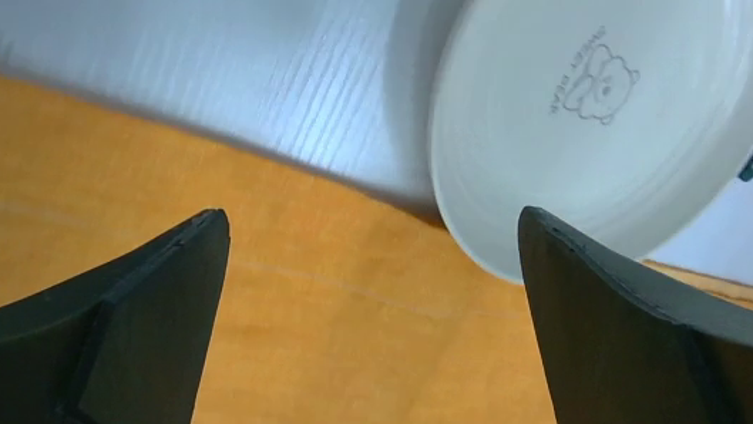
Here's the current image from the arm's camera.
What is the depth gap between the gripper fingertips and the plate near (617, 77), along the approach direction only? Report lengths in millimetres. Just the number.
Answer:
115
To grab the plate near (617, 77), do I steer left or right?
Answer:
right
